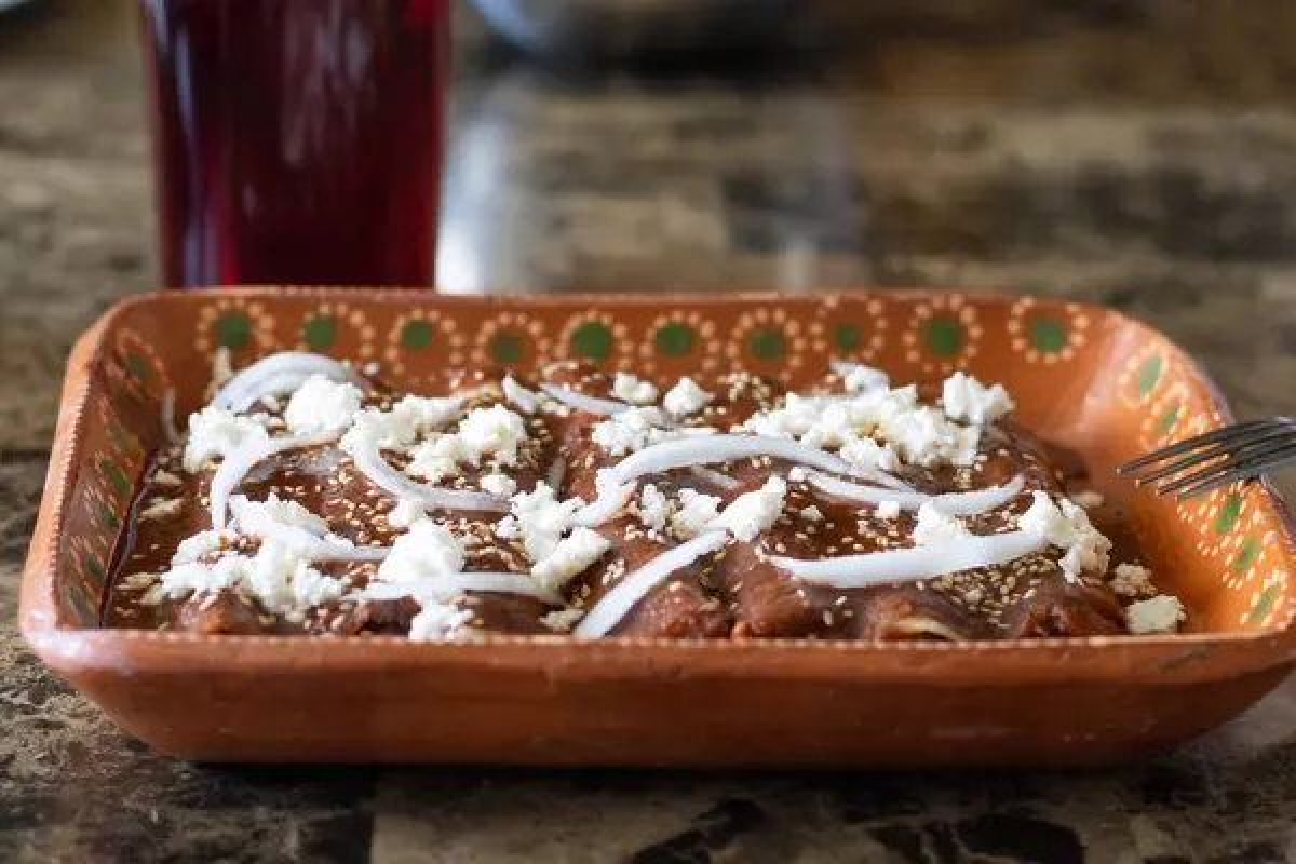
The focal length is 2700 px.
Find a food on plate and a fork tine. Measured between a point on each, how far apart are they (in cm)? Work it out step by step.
Food on plate: pixel (616, 517), depth ≈ 60.8 cm
Fork tine: pixel (1204, 441), depth ≈ 63.6 cm
Difference across the image ≈ 13.9 cm
Depth difference = 63.6 − 60.8 = 2.8 cm
Distance = √(difference across the image² + depth difference²) = √(13.9² + 2.8²) = 14.2 cm
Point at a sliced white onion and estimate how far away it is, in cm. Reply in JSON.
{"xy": [914, 560], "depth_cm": 59.1}
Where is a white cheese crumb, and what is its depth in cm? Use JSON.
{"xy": [424, 554], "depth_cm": 58.0}
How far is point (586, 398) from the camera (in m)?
0.666
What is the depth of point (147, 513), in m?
0.626
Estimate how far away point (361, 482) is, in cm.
61.9
